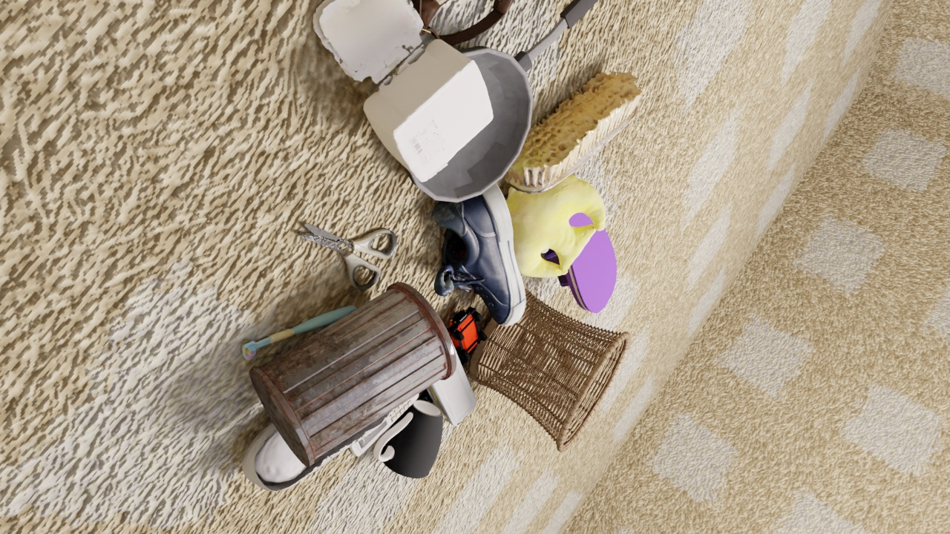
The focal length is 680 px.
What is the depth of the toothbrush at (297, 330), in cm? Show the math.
Opposite edges: (241, 355), (352, 305)
Physical size across the view ≈ 13.7 cm
Apparent size = √((352 - 241)² + (355 - 305)²) = 122 px
Distance from the camera = focal length × physical size / apparent size = 680 × 13.7 / 122 = 76.4 cm
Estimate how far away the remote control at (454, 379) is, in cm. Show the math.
Opposite edges: (450, 346), (450, 400)
Physical size across the view ≈ 8.9 cm
Apparent size = 400 - 346 = 54 px
Distance from the camera = focal length × physical size / apparent size = 680 × 8.9 / 54 = 112.1 cm
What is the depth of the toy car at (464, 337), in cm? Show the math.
Opposite edges: (455, 312), (472, 353)
Physical size across the view ≈ 6.8 cm
Apparent size = √((472 - 455)² + (353 - 312)²) = 44 px
Distance from the camera = focal length × physical size / apparent size = 680 × 6.8 / 44 = 105.1 cm
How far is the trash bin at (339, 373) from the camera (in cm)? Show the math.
Opposite edges: (273, 424), (440, 317)
Physical size across the view ≈ 22.6 cm
Apparent size = √((440 - 273)² + (424 - 317)²) = 198 px
Distance from the camera = focal length × physical size / apparent size = 680 × 22.6 / 198 = 77.6 cm
